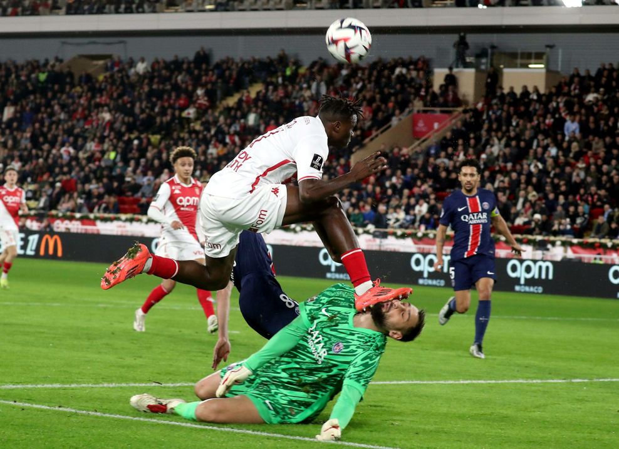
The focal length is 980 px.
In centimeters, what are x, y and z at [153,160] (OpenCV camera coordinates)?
(-537, -220, 3362)

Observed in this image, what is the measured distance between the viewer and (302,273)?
2295 centimetres

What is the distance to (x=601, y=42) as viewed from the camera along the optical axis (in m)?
32.5

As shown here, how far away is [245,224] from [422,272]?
49.4 feet

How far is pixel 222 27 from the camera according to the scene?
36.2 m

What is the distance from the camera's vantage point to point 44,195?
3291 centimetres

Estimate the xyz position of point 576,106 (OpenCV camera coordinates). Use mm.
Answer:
(7622, -3360, 27828)

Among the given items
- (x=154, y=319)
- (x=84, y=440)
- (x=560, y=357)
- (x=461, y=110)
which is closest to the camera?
(x=84, y=440)

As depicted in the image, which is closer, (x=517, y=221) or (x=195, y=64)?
(x=517, y=221)

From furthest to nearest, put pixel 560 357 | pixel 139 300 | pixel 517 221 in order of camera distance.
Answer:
1. pixel 517 221
2. pixel 139 300
3. pixel 560 357

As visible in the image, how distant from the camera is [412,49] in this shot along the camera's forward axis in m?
35.9

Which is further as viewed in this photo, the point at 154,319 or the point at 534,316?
the point at 534,316

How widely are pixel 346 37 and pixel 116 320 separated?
554 centimetres

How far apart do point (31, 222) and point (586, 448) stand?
23.7 metres

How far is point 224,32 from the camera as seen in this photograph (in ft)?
124

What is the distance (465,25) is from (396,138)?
4.34 metres

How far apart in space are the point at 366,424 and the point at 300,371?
684mm

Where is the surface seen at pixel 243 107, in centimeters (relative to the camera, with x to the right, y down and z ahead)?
(-237, -420, 3497)

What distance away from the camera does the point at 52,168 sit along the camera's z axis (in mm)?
36125

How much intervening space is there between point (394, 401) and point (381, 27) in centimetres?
2711

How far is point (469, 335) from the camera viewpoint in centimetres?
1334

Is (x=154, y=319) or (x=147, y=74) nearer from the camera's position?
(x=154, y=319)

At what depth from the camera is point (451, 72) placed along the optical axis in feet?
106
